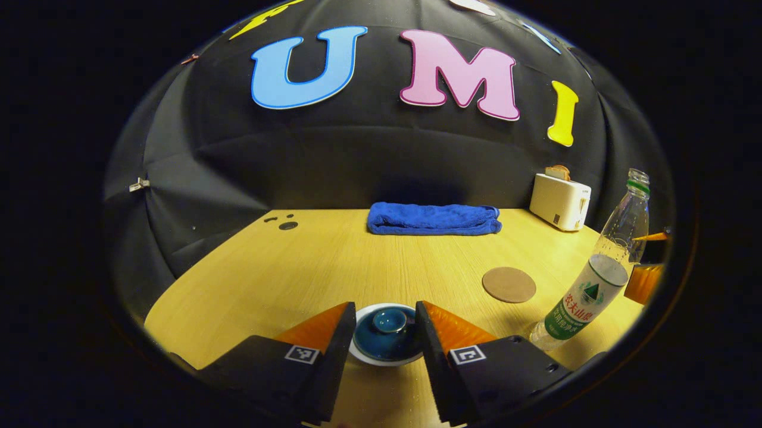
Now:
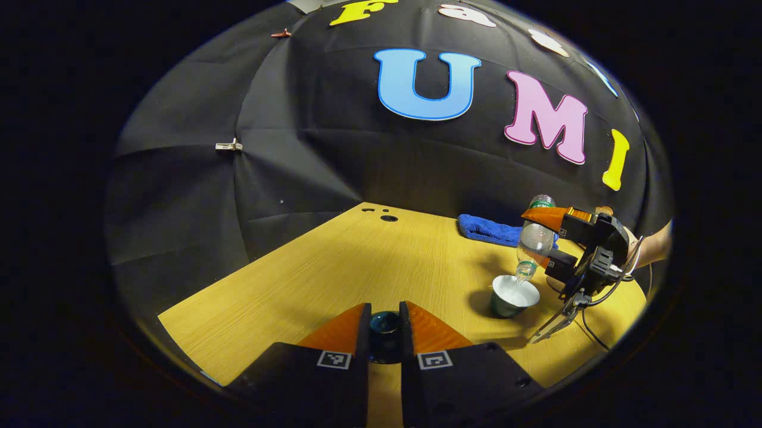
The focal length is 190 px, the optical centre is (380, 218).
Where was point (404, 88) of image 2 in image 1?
[276, 79]
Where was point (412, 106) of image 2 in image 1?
[285, 95]
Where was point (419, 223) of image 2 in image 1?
[322, 225]
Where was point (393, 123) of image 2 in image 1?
[272, 119]
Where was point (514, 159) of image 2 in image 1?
[421, 127]
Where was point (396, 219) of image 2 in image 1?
[296, 224]
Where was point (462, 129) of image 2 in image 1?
[349, 106]
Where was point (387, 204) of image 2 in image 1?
[295, 207]
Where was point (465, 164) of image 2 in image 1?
[360, 146]
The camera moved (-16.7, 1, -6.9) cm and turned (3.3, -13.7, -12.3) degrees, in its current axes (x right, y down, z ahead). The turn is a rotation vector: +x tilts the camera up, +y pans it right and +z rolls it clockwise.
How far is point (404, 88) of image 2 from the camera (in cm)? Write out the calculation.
Same point in image 1: (276, 79)
Lens distortion: too large to triangulate
Depth by eye: about 45.5 cm
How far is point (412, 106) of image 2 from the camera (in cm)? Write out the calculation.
Same point in image 1: (285, 95)
Lens distortion: too large to triangulate
Depth by eye: about 48.1 cm
